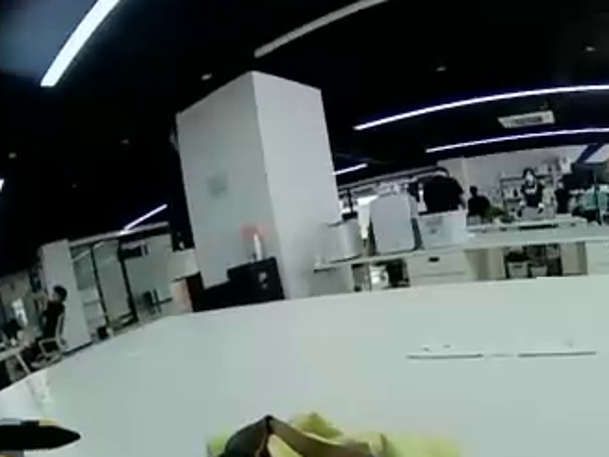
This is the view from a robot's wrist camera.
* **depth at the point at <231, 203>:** 11 feet
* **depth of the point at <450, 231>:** 8 feet
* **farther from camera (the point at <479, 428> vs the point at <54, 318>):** the point at <54, 318>
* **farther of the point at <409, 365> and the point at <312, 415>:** the point at <409, 365>
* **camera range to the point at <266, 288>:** 9 feet
